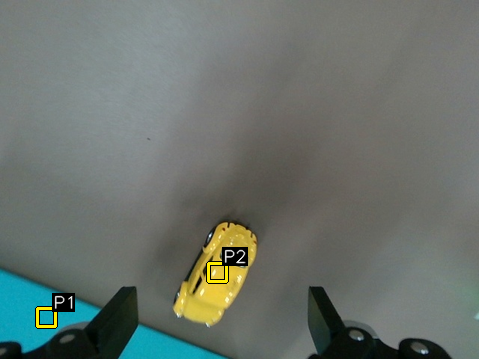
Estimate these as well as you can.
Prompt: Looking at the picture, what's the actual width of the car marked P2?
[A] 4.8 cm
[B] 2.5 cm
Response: A

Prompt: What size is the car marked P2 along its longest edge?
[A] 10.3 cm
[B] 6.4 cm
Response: A

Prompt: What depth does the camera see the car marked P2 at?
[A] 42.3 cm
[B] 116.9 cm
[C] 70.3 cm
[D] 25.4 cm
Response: D

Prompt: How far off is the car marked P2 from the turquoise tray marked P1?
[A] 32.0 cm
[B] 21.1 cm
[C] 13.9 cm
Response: C

